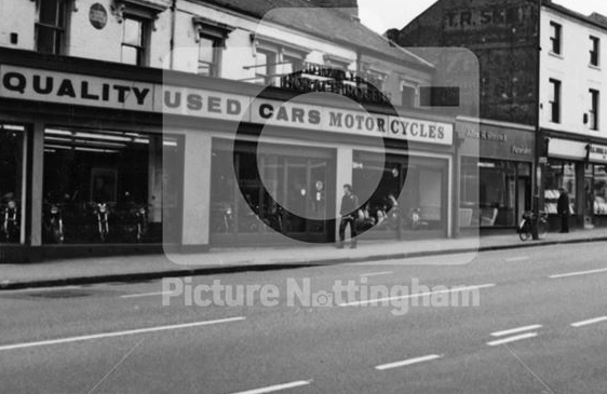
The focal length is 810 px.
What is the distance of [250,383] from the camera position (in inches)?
288

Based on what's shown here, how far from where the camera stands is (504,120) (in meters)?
35.1

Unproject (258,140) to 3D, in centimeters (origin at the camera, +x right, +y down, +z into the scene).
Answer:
(-129, -162, 2322)

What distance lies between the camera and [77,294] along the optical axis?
14.0 meters

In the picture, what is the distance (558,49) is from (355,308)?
2750 centimetres

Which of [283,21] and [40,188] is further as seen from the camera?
[283,21]

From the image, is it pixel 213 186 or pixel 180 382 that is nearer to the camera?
pixel 180 382

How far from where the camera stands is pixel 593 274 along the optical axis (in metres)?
16.9

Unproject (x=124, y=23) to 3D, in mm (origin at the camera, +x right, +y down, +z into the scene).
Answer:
(-4678, -4556, 21064)

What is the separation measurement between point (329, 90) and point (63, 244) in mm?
10172

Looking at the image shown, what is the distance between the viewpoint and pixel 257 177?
23.6 metres

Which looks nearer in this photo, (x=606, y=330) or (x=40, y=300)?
(x=606, y=330)

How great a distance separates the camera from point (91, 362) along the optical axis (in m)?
8.12

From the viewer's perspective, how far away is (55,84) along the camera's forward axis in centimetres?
1864

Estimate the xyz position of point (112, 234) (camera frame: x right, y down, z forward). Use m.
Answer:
(-4.78, 0.94, 20.42)

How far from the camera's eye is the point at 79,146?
1962 cm

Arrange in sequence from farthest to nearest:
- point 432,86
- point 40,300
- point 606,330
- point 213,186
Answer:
point 432,86, point 213,186, point 40,300, point 606,330

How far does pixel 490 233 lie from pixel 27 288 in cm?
2151

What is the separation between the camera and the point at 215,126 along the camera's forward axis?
71.5 ft

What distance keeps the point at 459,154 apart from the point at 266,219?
32.2ft

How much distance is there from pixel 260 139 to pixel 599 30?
22.6 metres

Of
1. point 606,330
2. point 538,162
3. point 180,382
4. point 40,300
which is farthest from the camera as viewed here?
point 538,162

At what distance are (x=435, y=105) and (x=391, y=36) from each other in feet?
25.1
